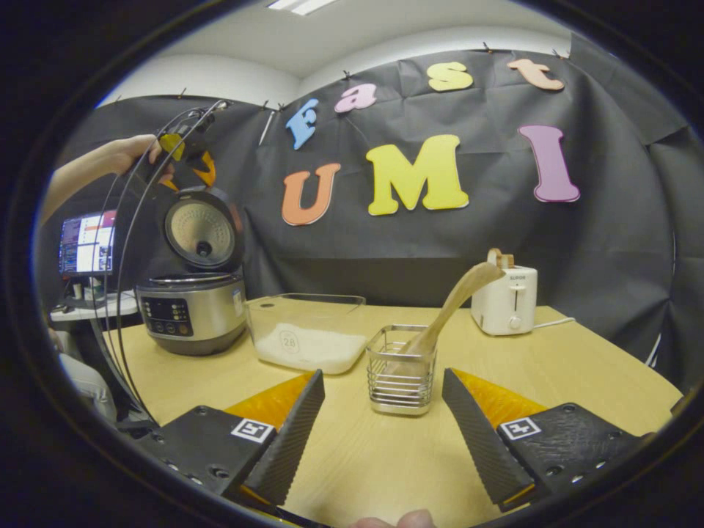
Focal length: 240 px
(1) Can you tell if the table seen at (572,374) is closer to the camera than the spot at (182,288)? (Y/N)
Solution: Y
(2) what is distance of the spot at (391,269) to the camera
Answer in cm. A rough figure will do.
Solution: 81 centimetres
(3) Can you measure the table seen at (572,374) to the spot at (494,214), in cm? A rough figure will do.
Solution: 54 centimetres
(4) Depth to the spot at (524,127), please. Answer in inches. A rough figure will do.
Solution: 20 inches
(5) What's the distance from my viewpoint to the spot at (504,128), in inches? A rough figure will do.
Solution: 22 inches
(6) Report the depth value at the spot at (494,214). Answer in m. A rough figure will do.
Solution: 0.60 metres
